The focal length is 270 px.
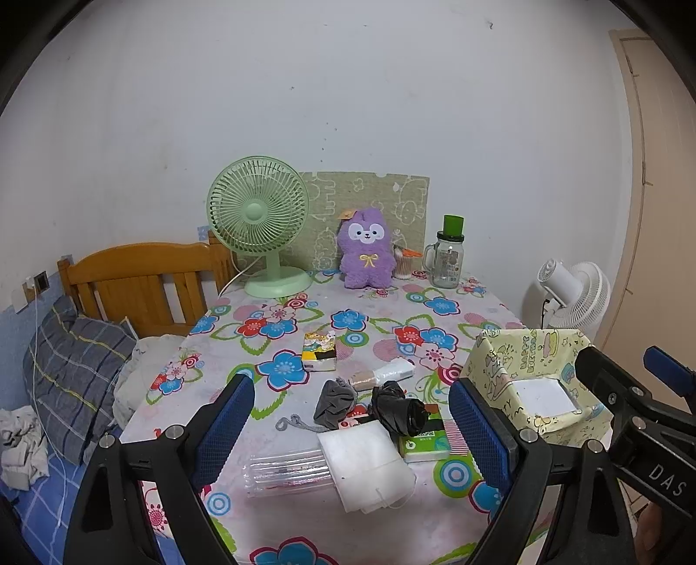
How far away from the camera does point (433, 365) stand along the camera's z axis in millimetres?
399

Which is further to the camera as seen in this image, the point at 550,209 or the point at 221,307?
the point at 550,209

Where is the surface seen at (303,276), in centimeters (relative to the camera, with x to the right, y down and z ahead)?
(-12.0, -7.0, 67.7)

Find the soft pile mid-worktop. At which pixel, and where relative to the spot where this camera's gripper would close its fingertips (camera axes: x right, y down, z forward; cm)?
(279, 330), offset (-13.4, 1.6, 35.6)

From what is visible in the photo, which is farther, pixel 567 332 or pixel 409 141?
pixel 409 141

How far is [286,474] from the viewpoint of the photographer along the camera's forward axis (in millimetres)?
234

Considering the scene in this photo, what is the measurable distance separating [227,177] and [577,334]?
26.63 inches

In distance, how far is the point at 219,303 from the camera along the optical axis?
581 mm

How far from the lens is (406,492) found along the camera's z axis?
204 mm

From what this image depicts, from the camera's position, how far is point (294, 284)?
640 mm

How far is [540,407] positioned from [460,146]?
69.3cm

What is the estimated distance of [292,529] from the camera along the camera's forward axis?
0.178 m

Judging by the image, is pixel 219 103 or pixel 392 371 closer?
pixel 392 371

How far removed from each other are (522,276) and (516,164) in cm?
39.7

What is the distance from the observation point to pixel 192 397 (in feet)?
1.046

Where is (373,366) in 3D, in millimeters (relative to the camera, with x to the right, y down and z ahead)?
(34, 96, 400)

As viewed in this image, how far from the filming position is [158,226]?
67.3 centimetres

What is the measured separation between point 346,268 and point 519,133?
71.7 cm
